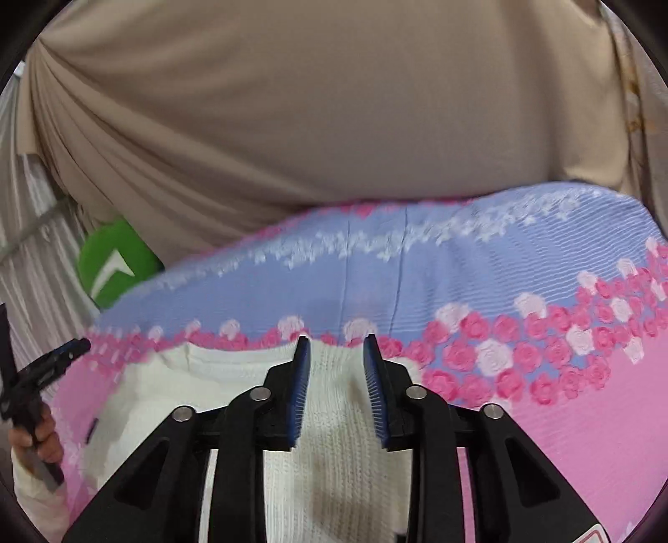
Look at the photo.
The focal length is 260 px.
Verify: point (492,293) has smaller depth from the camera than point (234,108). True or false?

True.

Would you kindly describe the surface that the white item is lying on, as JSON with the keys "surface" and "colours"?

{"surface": "fabric with a rose pattern", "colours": ["pink", "blue", "white"]}

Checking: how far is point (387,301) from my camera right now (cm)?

Around 29.8 cm.

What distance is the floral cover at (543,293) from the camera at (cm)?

Around 21.9 cm.

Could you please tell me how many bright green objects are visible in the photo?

Just one.

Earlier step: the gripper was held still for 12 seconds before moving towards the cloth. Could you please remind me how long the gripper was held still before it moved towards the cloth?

The gripper was held still for 12 seconds.

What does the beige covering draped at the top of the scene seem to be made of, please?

It seems to be made of a smooth, soft fabric.

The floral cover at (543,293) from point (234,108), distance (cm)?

Around 48.5 cm.

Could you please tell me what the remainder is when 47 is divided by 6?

The remainder is 5.

